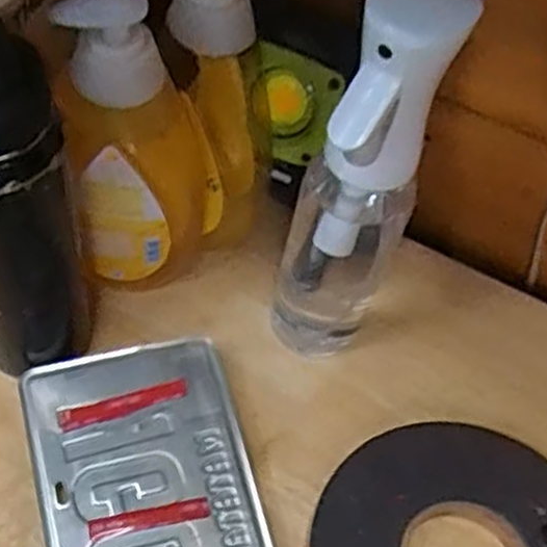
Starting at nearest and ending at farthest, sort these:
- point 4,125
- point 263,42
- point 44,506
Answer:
1. point 4,125
2. point 44,506
3. point 263,42

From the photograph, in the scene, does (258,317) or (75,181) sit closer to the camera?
(75,181)

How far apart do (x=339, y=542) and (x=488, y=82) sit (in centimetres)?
33.7

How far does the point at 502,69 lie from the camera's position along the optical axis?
0.59 meters

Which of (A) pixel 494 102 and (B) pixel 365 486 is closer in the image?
(B) pixel 365 486

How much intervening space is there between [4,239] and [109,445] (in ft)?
0.53

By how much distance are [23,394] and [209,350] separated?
131 mm

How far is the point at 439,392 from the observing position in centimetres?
58.9

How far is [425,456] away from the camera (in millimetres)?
537

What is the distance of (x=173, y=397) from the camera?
534 millimetres

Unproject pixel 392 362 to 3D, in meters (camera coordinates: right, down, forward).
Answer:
(0.086, 0.066, 0.594)

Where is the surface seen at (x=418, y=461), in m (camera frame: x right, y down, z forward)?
(0.096, 0.125, 0.535)

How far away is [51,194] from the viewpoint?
526 millimetres

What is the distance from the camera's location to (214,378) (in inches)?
21.36

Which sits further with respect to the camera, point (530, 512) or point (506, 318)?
point (506, 318)

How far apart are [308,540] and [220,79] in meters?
0.31

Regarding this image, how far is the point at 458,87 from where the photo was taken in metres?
0.61

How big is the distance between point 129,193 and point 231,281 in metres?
0.14

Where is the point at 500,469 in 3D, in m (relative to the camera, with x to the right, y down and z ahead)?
(0.149, 0.130, 0.537)

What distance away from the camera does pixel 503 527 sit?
51.8 centimetres

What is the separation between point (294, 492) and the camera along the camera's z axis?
53.0 centimetres

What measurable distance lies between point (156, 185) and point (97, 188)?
45mm

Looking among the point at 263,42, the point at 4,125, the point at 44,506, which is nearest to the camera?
the point at 4,125
